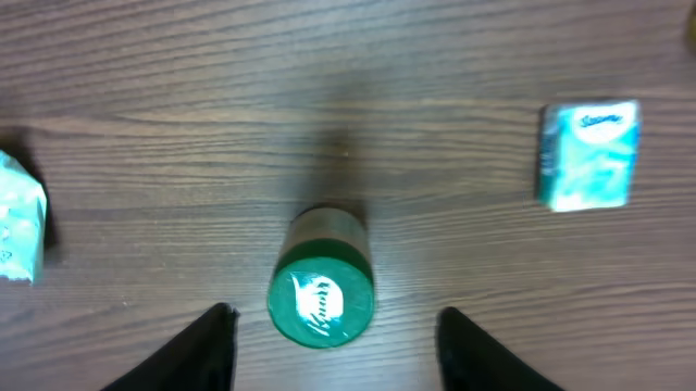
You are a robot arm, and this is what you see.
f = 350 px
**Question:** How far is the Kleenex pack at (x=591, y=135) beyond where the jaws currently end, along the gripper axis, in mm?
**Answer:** 159 millimetres

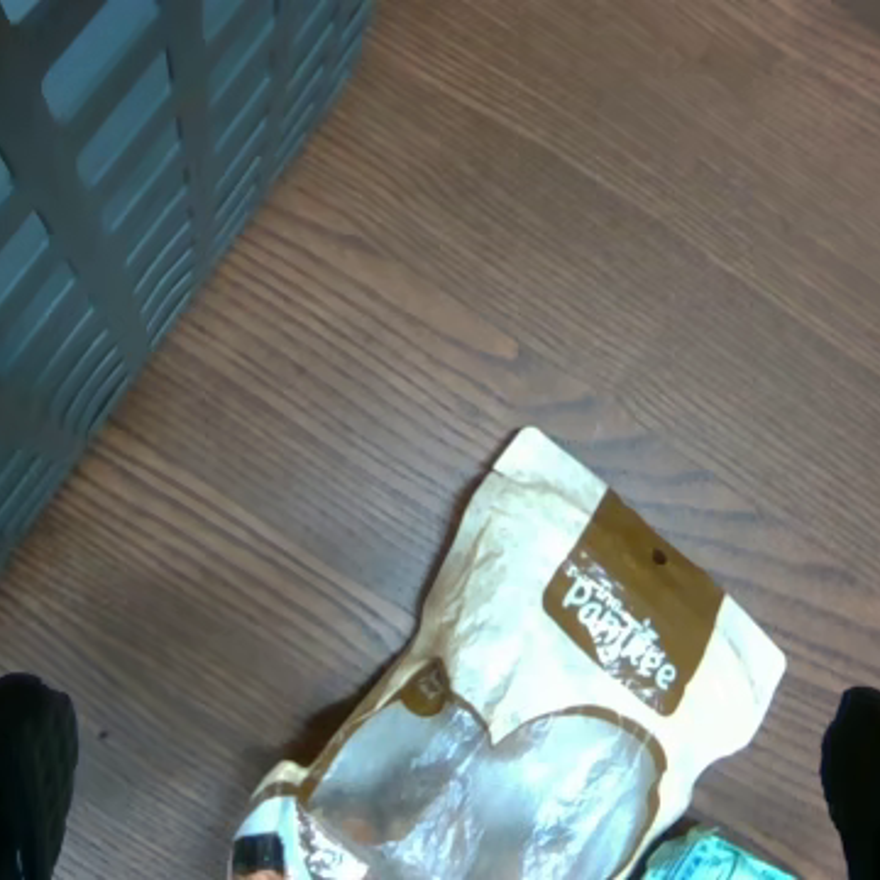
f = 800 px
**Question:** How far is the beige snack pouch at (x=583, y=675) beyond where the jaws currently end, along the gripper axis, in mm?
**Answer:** 156 millimetres

